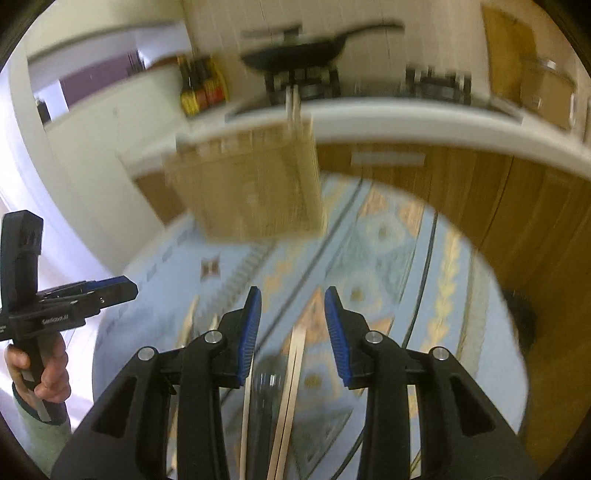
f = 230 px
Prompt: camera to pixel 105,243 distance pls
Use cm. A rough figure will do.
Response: ~48 cm.

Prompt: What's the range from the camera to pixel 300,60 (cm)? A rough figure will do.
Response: ~45 cm.

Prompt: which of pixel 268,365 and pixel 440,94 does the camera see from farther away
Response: Pixel 440,94.

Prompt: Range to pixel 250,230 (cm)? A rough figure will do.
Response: ~30 cm.

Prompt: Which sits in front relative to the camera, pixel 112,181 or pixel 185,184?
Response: Pixel 185,184.

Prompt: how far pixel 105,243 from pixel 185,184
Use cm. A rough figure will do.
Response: ~47 cm.

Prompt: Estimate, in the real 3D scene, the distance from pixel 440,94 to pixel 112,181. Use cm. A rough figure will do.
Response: ~92 cm.

